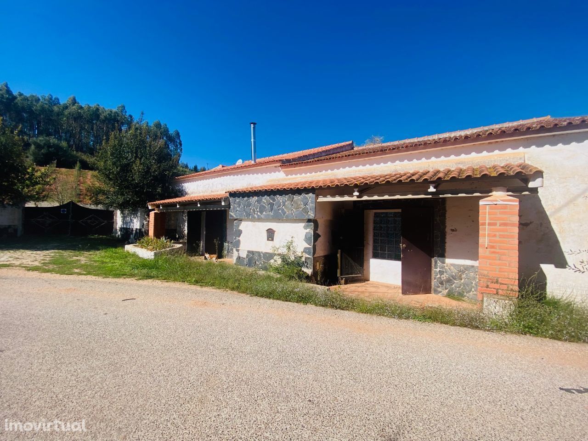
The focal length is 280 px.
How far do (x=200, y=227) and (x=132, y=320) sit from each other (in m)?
9.84

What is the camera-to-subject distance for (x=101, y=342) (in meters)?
3.55

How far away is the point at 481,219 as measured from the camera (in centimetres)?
514

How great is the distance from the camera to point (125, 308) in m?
5.07

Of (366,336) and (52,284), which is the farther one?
(52,284)

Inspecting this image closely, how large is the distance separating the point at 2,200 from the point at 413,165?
1924 cm

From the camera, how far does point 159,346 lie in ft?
11.4

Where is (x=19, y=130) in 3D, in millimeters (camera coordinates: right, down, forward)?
(-14065, -4618, 14125)

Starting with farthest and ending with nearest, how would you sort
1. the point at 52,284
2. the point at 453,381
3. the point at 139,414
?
the point at 52,284, the point at 453,381, the point at 139,414

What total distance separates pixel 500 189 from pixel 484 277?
167 cm

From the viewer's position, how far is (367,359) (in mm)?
3232

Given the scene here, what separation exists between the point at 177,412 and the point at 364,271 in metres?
7.34

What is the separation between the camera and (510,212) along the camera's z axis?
4.76 m

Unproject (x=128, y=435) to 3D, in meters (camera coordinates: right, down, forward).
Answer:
(-1.20, 1.56, 2.00)

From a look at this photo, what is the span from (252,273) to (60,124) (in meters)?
58.1

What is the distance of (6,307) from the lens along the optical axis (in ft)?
16.2

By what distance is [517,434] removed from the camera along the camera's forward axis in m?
2.07

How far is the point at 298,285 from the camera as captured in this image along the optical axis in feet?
20.6

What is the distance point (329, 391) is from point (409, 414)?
0.70 meters

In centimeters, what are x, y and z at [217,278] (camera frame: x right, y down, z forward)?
(-201, 153, 727)

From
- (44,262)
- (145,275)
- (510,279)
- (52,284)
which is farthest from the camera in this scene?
(44,262)

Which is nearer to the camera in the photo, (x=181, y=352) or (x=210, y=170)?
(x=181, y=352)

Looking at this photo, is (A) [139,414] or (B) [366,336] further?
(B) [366,336]
